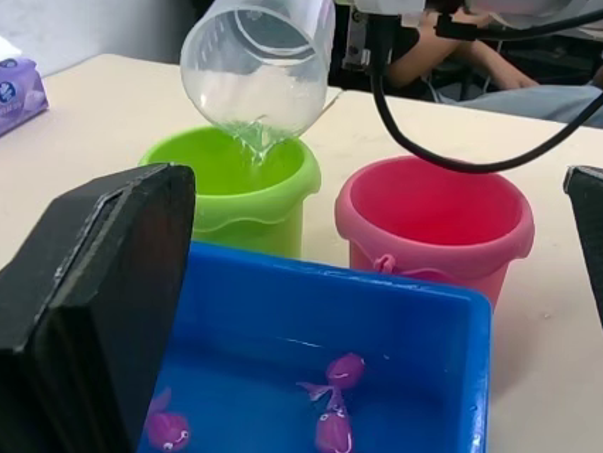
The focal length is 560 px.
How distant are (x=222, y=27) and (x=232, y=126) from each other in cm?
6.6

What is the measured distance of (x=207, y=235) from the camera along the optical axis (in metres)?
0.335

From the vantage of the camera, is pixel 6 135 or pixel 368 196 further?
pixel 6 135

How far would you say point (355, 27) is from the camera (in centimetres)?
30.0

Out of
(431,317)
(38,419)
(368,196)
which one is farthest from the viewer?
(368,196)

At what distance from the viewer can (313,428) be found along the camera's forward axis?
0.284 metres

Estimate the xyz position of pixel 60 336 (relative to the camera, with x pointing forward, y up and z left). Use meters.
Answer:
(0.061, -0.012, 0.025)

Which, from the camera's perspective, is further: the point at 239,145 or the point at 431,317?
the point at 239,145

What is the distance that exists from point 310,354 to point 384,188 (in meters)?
0.115

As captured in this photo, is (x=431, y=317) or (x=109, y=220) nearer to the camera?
(x=109, y=220)

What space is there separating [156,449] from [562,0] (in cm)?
30.8

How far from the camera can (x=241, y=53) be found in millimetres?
373

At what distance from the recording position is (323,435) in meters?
0.267

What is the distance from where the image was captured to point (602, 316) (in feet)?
0.283

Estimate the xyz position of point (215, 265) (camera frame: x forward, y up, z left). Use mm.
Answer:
(316, -22, 47)

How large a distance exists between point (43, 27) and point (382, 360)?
29.67 inches

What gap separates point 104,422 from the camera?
69 millimetres

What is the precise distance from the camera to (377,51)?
0.945ft

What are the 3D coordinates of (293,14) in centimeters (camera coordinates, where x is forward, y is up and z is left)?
(32.8, 12.6, 0.5)

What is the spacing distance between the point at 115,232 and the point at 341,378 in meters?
0.244

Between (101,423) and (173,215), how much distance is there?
3.2 centimetres

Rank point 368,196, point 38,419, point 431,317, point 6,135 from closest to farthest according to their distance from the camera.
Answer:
point 38,419
point 431,317
point 368,196
point 6,135

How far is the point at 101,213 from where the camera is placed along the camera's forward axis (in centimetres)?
7.3
